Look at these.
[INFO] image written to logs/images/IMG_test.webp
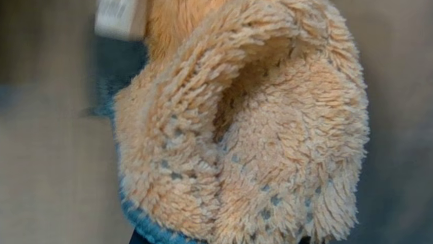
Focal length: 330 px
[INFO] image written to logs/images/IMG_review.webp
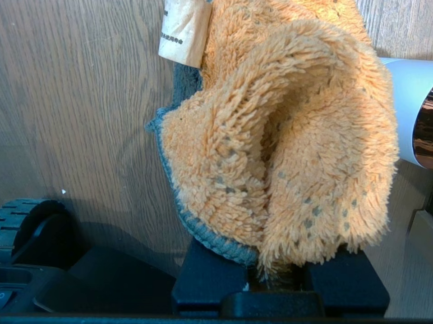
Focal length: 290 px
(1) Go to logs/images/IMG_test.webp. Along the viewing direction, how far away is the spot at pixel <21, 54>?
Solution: 0.208 metres.
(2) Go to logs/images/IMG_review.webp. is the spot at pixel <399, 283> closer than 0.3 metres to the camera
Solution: No.
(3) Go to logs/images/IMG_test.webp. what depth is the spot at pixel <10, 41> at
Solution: The camera is 0.206 metres from the spot at pixel <10, 41>.
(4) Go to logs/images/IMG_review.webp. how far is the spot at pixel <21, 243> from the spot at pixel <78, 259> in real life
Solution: Somewhere around 0.144 metres.
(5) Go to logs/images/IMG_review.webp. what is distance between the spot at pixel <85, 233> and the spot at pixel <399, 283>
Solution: ~0.571 metres
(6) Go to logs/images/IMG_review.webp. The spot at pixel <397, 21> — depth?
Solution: Maybe 0.326 metres.
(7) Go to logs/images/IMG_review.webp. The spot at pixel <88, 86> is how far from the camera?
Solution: That's 0.411 metres.
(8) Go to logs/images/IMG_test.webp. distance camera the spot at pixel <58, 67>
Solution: That's 0.205 metres.
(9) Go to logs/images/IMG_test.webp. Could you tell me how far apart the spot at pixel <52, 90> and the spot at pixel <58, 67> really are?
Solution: Roughly 0.018 metres.
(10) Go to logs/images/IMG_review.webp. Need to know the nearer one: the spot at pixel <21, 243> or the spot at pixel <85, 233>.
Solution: The spot at pixel <21, 243> is nearer the lens.
